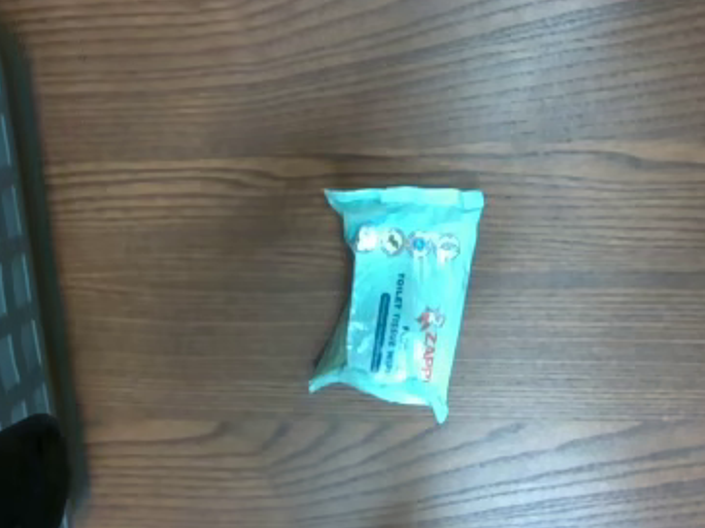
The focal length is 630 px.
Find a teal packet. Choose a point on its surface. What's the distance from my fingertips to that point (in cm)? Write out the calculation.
Where the fingertips would meet: at (384, 451), depth ≈ 9.5 cm
Teal packet: at (410, 226), depth ≈ 34.2 cm
Ahead = object depth - fingertip depth = 34.2 - 9.5 = 24.7 cm
Right of the fingertips ≈ 1.2 cm
Down from the fingertips ≈ -3.5 cm
Straight-line distance = √(ahead² + right² + down²) = √(24.7² + 1.2² + (-3.5)²) = 25.0 cm
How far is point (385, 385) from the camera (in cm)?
34.7
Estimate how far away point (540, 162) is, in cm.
34.4
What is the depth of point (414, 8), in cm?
33.5
